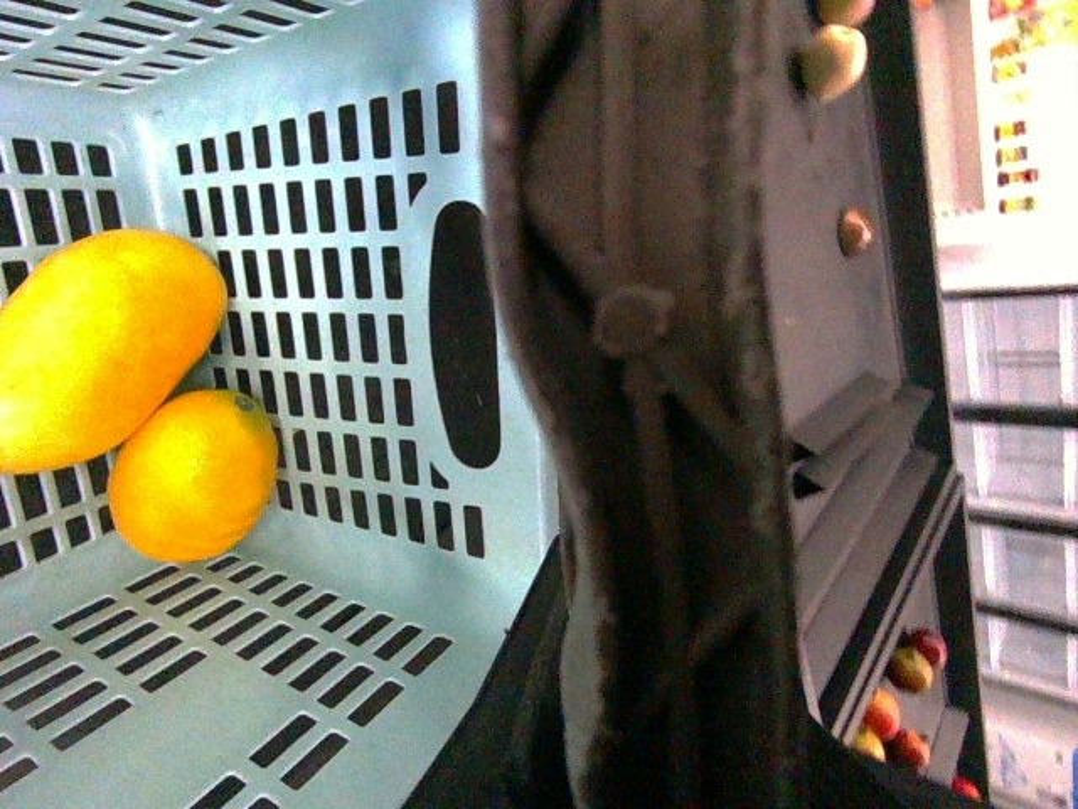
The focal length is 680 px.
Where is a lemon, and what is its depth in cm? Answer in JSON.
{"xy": [191, 474], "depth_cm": 28.2}
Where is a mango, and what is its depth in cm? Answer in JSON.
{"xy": [93, 346], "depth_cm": 24.7}
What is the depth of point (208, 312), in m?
0.285
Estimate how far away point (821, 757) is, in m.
0.059
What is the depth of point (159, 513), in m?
0.285
